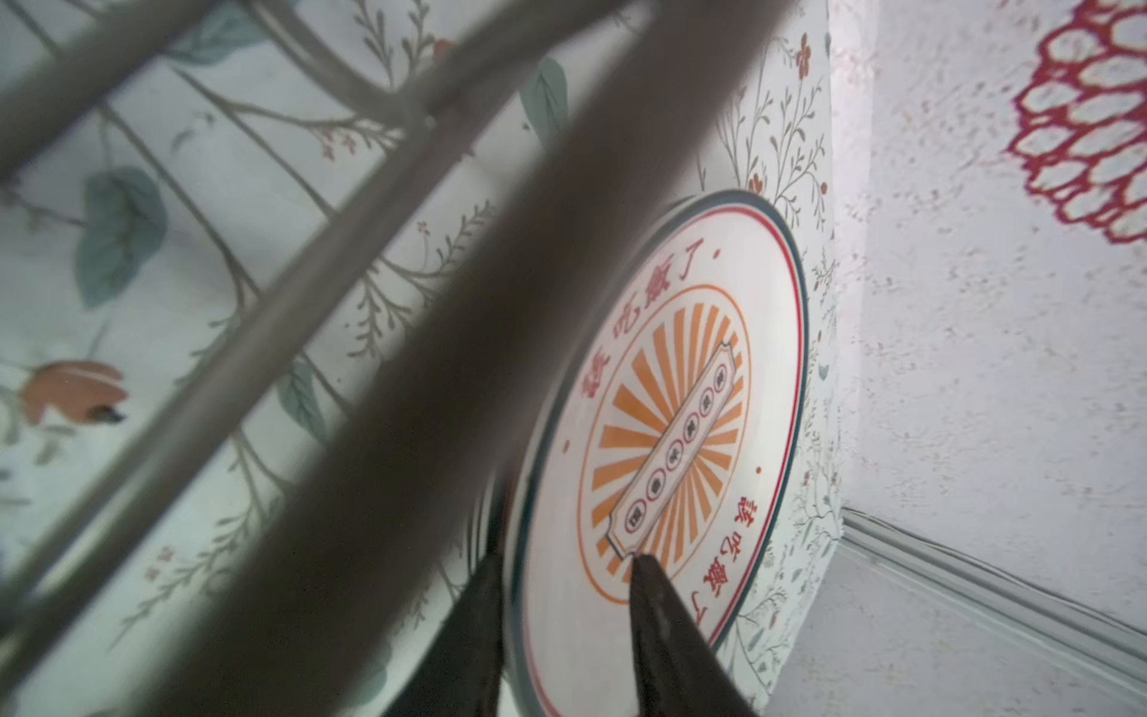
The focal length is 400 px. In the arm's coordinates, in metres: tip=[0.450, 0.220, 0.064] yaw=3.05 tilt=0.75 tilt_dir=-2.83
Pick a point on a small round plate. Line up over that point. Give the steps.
Small round plate: pixel (659, 456)
Where the gripper would land: (473, 496)
Error right in the image ≈ 0.057 m
Error up in the image ≈ 0.005 m
Image right, in the arm's axes = (cos(yaw), sin(yaw)) = (cos(3.05), sin(3.05)) = (-0.996, 0.091)
Image up, in the arm's axes = (-sin(yaw), cos(yaw)) = (-0.091, -0.996)
Move = error right × image right + error up × image up = 0.057 × (-0.996, 0.091) + 0.005 × (-0.091, -0.996) = (-0.057, 0.000) m
New position = tip + move = (0.450, 0.220) + (-0.057, 0.000) = (0.393, 0.220) m
Length of the move = √((-0.057)² + 0.000²) = 0.057 m
Lined up before moving (within 0.02 m)? 0.057 ≥ 0.02, so no
